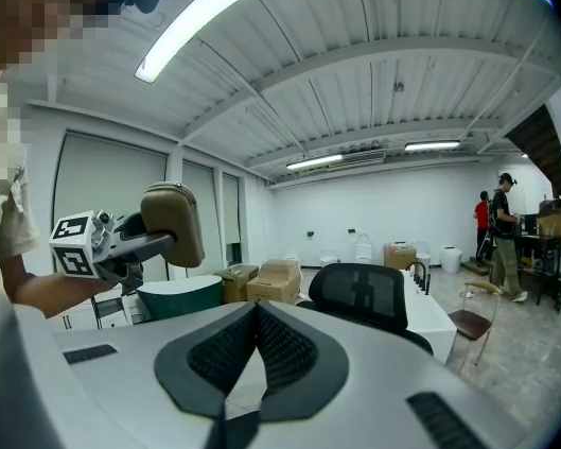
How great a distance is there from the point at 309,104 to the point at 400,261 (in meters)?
3.38

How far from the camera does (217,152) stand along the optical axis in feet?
8.86

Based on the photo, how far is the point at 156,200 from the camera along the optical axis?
15.7 centimetres

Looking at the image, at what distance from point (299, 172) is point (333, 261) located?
98.95 inches

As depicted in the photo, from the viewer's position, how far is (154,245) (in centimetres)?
17.1

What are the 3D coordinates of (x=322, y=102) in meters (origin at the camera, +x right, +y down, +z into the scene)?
(0.617, -1.665, 1.858)

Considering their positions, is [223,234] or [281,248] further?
[281,248]

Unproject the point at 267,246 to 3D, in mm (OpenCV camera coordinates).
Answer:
(-343, 610, 4321)

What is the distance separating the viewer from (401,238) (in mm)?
3422

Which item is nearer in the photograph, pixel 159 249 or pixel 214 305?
pixel 159 249

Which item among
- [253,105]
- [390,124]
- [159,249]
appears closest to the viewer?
[159,249]

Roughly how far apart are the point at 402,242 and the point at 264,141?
3859 millimetres

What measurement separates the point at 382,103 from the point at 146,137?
3.41 meters

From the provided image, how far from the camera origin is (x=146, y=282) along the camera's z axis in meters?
1.56

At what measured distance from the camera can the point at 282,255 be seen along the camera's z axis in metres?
4.61

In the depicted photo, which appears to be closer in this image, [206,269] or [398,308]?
[398,308]

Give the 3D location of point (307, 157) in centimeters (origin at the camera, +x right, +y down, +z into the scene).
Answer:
(59.3, -144.8, 331.7)

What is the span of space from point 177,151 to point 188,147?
0.25 metres

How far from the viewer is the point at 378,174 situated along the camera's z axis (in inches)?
141.74

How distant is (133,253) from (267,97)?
7.401 feet

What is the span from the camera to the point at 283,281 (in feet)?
7.26

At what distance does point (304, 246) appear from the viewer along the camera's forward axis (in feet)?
14.43

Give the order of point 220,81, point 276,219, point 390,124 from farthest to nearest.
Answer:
1. point 276,219
2. point 390,124
3. point 220,81
